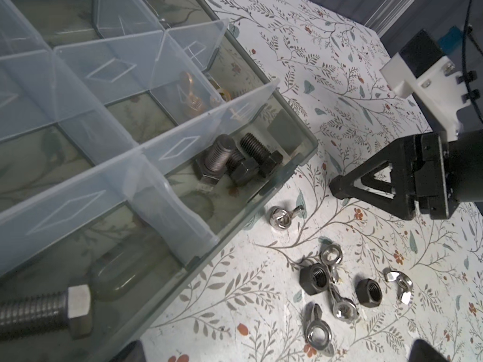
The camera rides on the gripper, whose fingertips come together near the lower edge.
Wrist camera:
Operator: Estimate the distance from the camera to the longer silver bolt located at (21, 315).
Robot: approx. 0.117 metres
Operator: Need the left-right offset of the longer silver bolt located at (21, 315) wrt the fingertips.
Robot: 0.113 metres to the left
